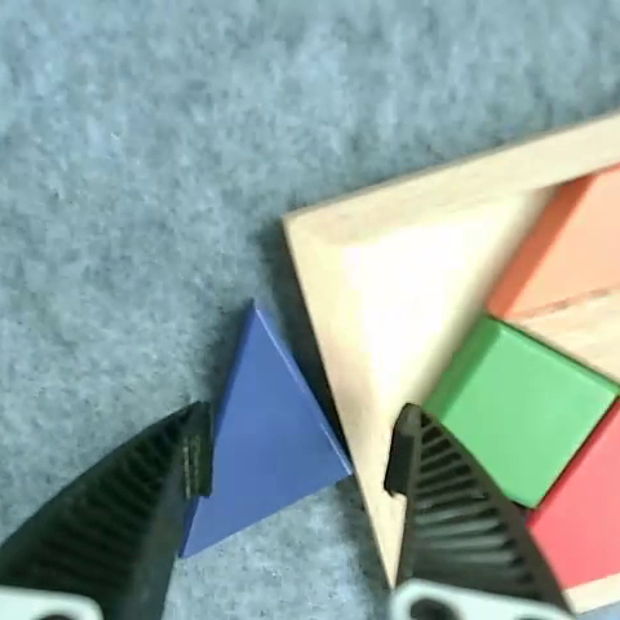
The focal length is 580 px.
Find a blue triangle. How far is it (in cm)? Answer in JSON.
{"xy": [279, 452], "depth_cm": 13.4}
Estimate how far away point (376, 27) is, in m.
0.117
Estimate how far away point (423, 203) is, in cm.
12.0
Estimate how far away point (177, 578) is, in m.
0.150
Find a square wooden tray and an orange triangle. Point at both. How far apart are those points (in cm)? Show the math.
Square wooden tray: pixel (399, 258), depth ≈ 12.7 cm
Orange triangle: pixel (587, 246), depth ≈ 12.2 cm
Difference across the image ≈ 3.8 cm
Depth difference = 12.7 - 12.2 = 0.5 cm
Total distance = √(difference across the image² + depth difference²) = √(3.8² + 0.5²) = 3.8 cm
